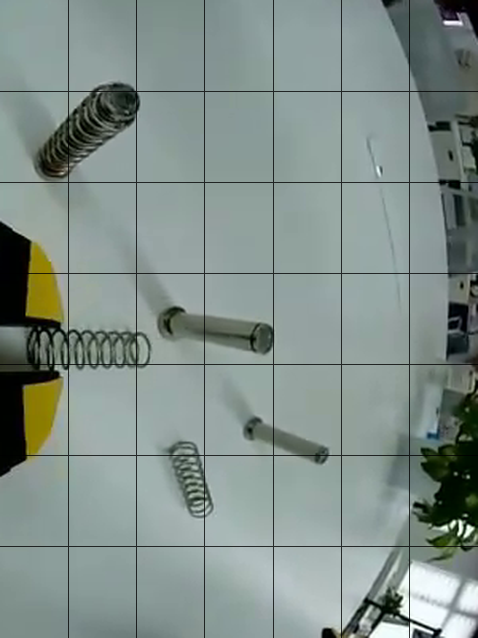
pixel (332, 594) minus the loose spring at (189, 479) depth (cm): 38
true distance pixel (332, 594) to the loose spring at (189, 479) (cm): 70
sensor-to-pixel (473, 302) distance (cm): 402
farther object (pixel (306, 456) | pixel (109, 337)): pixel (306, 456)
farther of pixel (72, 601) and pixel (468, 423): pixel (468, 423)
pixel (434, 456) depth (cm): 61
